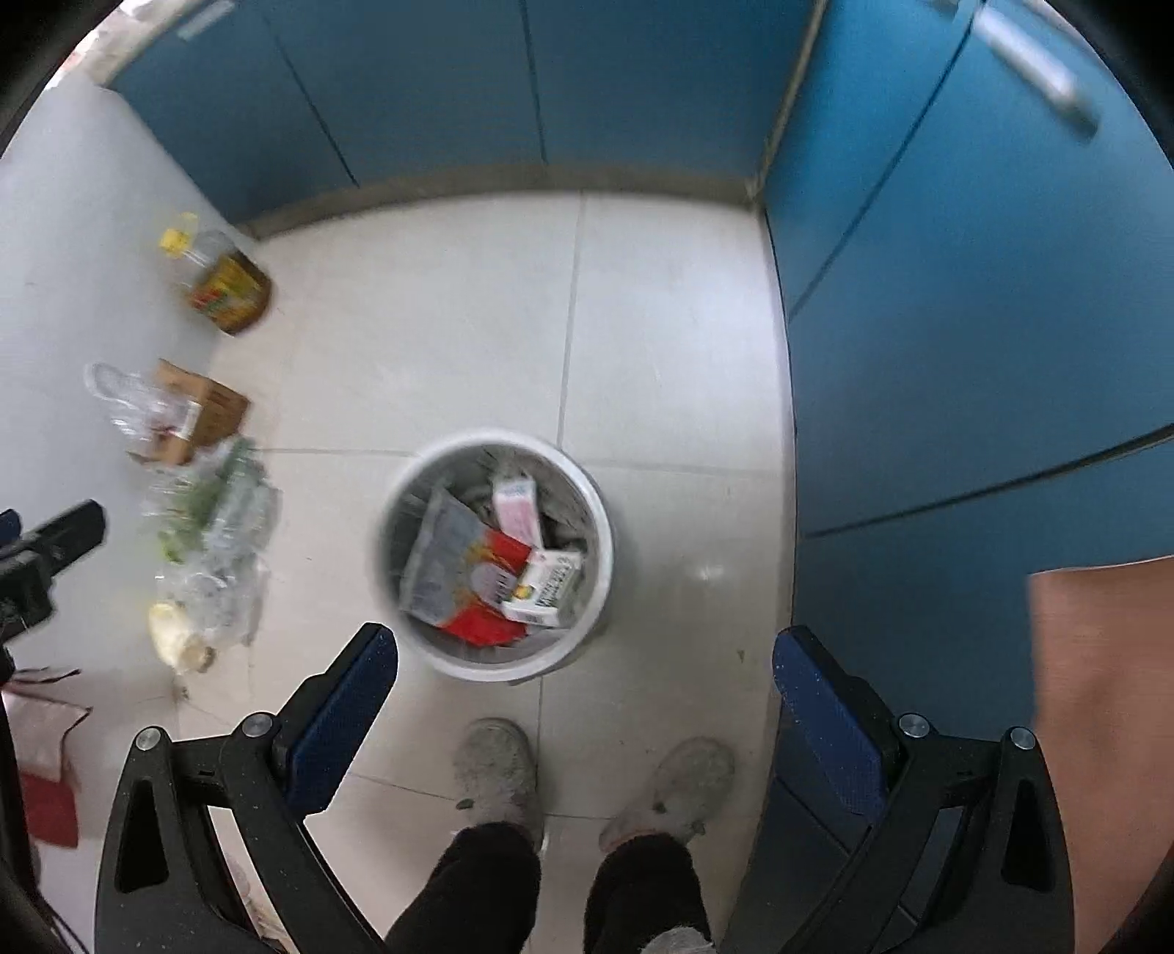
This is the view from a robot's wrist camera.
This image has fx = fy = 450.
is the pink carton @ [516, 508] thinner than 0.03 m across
No.
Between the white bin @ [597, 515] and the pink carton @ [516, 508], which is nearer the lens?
Going with the white bin.
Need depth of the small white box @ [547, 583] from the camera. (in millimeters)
505 mm, roughly.
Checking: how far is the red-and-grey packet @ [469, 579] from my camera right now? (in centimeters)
Estimated at 49 cm.
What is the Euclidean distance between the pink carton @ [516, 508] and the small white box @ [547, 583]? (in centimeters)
They're about 9 cm apart.
